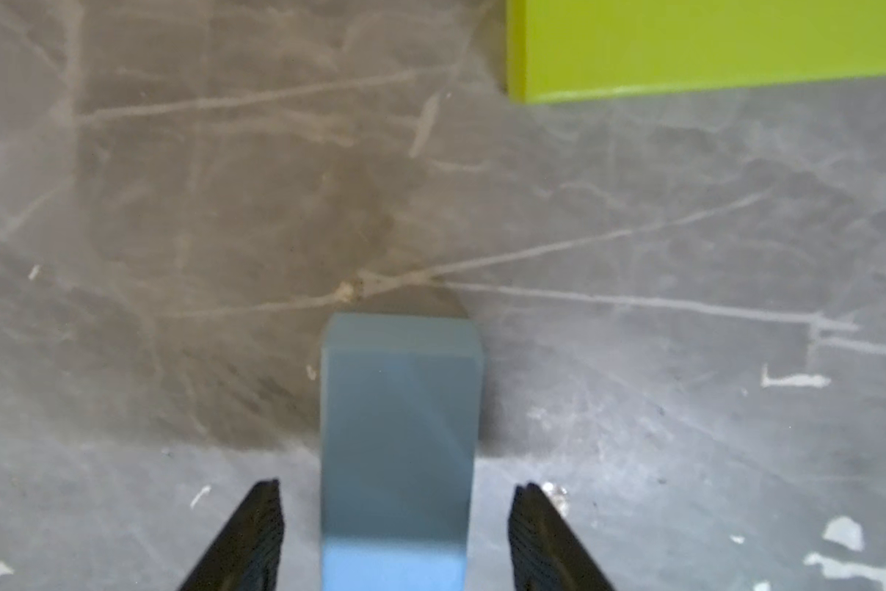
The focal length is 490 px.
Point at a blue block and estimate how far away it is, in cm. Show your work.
Location: (401, 366)
Opposite edges: (321, 474), (471, 482)
Apparent size = sqrt((471 - 321)^2 + (482 - 474)^2) = 150 px
Actual size ≈ 2.6 cm
Depth = focal length * actual size / apparent size = 490 * 2.6 / 150 = 8.5 cm
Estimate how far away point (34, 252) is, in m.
0.101
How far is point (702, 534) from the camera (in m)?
0.112
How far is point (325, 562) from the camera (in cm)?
8.8
